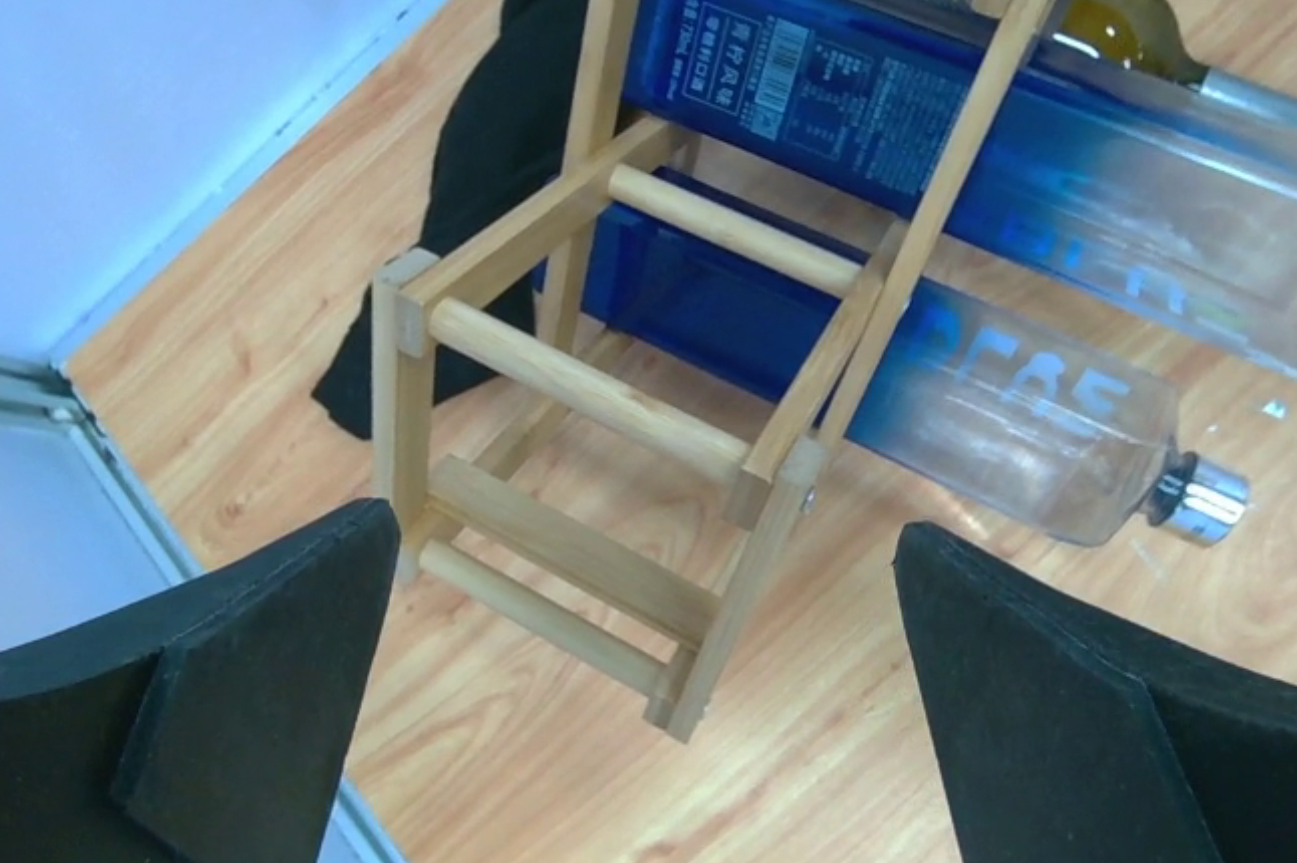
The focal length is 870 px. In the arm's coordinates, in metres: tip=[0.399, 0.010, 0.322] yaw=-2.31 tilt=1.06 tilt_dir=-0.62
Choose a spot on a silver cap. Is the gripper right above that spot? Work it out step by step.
Silver cap: pixel (1213, 500)
Where the gripper would land: (772, 559)
Offset right in the picture: about 0.176 m
Offset up in the picture: about 0.022 m
Picture right, in the arm's axes = (cos(yaw), sin(yaw)) = (cos(-2.31), sin(-2.31)) = (-0.674, -0.739)
Picture up, in the arm's axes = (-sin(yaw), cos(yaw)) = (0.739, -0.674)
Move = offset right * picture right + offset up * picture up = 0.176 * (-0.674, -0.739) + 0.022 * (0.739, -0.674) = (-0.102, -0.145) m
Goal = tip + move = (0.399, 0.010) + (-0.102, -0.145) = (0.297, -0.135) m
Distance to move = sqrt((-0.102)^2 + (-0.145)^2) = 0.177 m
Lined up (within 0.02 m)? 0.177 >= 0.02, so no
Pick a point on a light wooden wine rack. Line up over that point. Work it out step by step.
Light wooden wine rack: pixel (450, 496)
Where the gripper would land: (772, 559)
Offset right in the picture: about -0.102 m
Offset up in the picture: about 0.017 m
Picture right, in the arm's axes = (cos(yaw), sin(yaw)) = (cos(-2.31), sin(-2.31)) = (-0.674, -0.739)
Picture up, in the arm's axes = (-sin(yaw), cos(yaw)) = (0.739, -0.674)
Move = offset right * picture right + offset up * picture up = -0.102 * (-0.674, -0.739) + 0.017 * (0.739, -0.674) = (0.081, 0.064) m
Goal = tip + move = (0.399, 0.010) + (0.081, 0.064) = (0.480, 0.074) m
Distance to move = sqrt(0.081^2 + 0.064^2) = 0.103 m
Lined up already (within 0.02 m)? 0.103 >= 0.02, so no
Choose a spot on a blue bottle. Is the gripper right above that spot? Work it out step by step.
Blue bottle: pixel (1201, 215)
Where the gripper would land: (772, 559)
Offset right in the picture: about 0.146 m
Offset up in the picture: about 0.105 m
Picture right, in the arm's axes = (cos(yaw), sin(yaw)) = (cos(-2.31), sin(-2.31)) = (-0.674, -0.739)
Picture up, in the arm's axes = (-sin(yaw), cos(yaw)) = (0.739, -0.674)
Move = offset right * picture right + offset up * picture up = 0.146 * (-0.674, -0.739) + 0.105 * (0.739, -0.674) = (-0.021, -0.179) m
Goal = tip + move = (0.399, 0.010) + (-0.021, -0.179) = (0.378, -0.169) m
Distance to move = sqrt((-0.021)^2 + (-0.179)^2) = 0.180 m
Lined up (within 0.02 m)? 0.180 >= 0.02, so no
